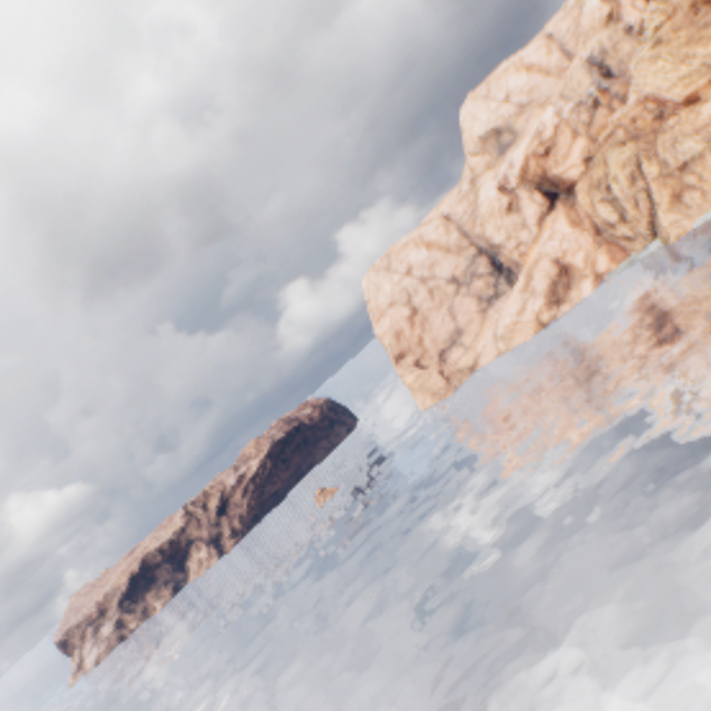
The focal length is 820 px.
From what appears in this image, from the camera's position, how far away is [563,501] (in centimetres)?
7229

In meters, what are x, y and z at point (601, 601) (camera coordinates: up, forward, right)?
(-16.41, 52.85, 16.14)

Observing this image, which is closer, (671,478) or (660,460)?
(671,478)

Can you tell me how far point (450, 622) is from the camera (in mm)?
66587

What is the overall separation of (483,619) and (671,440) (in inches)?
830

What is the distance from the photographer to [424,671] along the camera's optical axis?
203 feet

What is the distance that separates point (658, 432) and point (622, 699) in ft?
107

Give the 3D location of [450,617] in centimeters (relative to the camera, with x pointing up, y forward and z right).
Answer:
(-2250, 6751, 808)

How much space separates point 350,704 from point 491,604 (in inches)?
591

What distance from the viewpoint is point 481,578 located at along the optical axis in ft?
230

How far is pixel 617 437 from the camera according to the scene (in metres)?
76.7

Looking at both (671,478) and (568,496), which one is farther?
(568,496)

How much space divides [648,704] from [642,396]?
146 feet

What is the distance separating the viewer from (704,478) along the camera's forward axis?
5812 cm

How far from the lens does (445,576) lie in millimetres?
76660

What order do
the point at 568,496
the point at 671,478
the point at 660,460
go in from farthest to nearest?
the point at 568,496, the point at 660,460, the point at 671,478

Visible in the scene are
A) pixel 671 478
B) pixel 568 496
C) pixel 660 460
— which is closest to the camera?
pixel 671 478

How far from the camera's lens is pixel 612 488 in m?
67.5

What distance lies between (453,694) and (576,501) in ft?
72.2

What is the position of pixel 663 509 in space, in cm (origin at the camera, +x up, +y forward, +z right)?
(-1125, 5824, 2163)

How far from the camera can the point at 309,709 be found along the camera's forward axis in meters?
71.4

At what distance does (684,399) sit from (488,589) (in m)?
23.9
